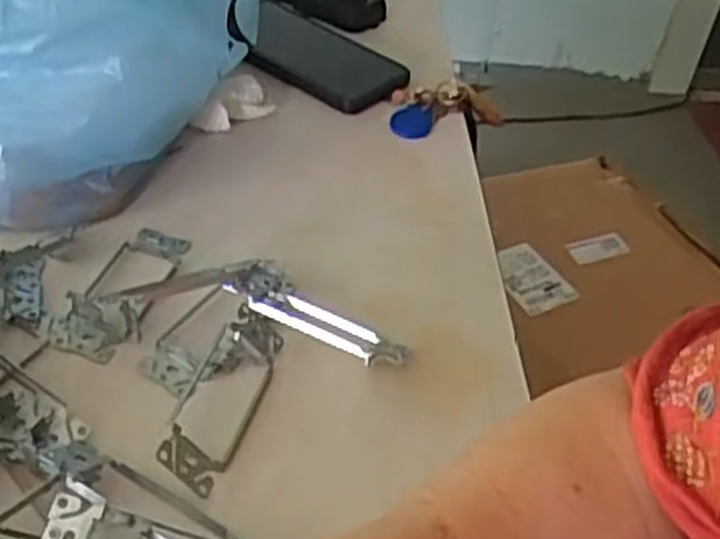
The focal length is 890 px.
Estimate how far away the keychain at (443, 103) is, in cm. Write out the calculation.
Edges: (393, 98), (503, 121)
Actual size ~ 8.4 cm
Size in pixels = sqrt((503 - 393)**2 + (121 - 98)**2) = 112 px
Depth = focal length * actual size / size in pixels = 890 * 8.4 / 112 = 66.8 cm
